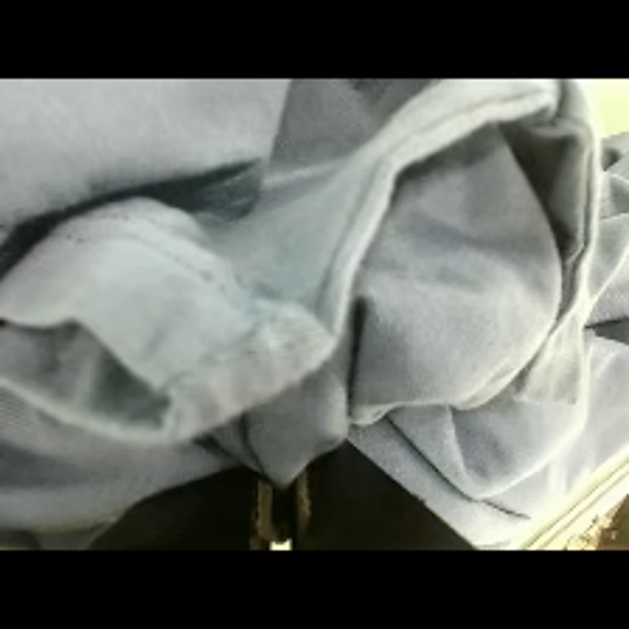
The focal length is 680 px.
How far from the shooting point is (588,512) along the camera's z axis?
20.92 inches

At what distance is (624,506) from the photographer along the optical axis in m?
0.575

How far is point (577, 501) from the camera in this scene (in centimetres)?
50.6

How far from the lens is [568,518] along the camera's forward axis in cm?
50.3

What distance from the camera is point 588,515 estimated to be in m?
0.533
